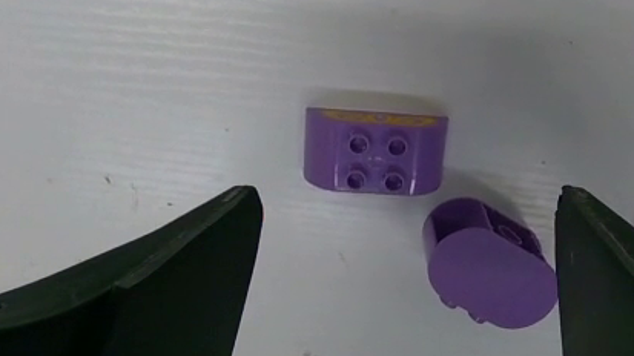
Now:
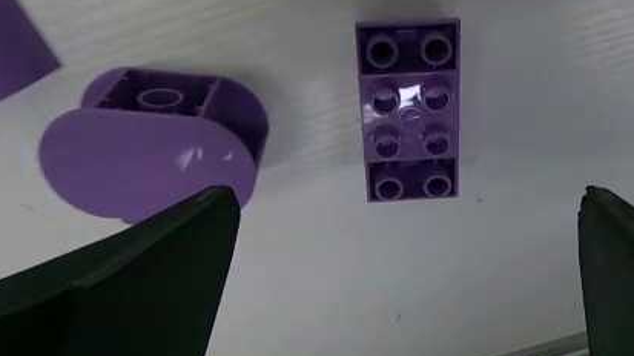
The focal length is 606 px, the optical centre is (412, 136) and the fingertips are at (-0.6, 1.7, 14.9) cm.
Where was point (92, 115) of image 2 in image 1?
[490, 237]
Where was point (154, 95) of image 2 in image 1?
[503, 230]
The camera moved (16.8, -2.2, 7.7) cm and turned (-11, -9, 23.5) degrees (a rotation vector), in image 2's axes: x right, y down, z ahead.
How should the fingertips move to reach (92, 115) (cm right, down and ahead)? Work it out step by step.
Same point in image 1: (490, 237)
Lens distortion: small
Corrected for the turn = (490, 237) rotated by (11, 9, -23.5) degrees = (598, 64)
Parallax in x = 598 − 92 = 506 px
Pixels from centre = 598 − 412 = 186 px
Depth = (focal length × move right − pixels from centre × move ahead) / parallax = (606 × 16.8 − 186 × 7.7) / 506 = (10180.8 − 1432.2) / 506 = 8748.6 / 506 = 17.3 cm
Right of the camera = (x − centre x) × depth / focal length = (92 − 412) × 17.3 / 606 = -9.1 cm
Down from the camera = (y − centre y) × depth / focal length = (115 − 136) × 17.3 / 606 = -0.6 cm
From the fingertips = (right, down, depth) − fingertips = (-9.1, -0.6, 17.3) − (-0.6, 1.7, 14.9) = (-8.5, -2.3, 2.4) cm
Would the fingertips close on that exact spot? no
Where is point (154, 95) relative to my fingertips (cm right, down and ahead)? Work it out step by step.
Same point in image 1: (503, 230)
Lens distortion: small
Corrected for the turn = (503, 230) rotated by (11, 9, -23.5) degrees = (608, 52)
Parallax in x = 608 − 154 = 454 px
Pixels from centre = 608 − 412 = 196 px
Depth = (focal length × move right − pixels from centre × move ahead) / parallax = (606 × 16.8 − 196 × 7.7) / 454 = (10180.8 − 1509.2) / 454 = 8671.6 / 454 = 19.1 cm
Right of the camera = (x − centre x) × depth / focal length = (154 − 412) × 19.1 / 606 = -8.1 cm
Down from the camera = (y − centre y) × depth / focal length = (95 − 136) × 19.1 / 606 = -1.3 cm
From the fingertips = (right, down, depth) − fingertips = (-8.1, -1.3, 19.1) − (-0.6, 1.7, 14.9) = (-7.5, -3.0, 4.2) cm
Would the fingertips close on that exact spot? no
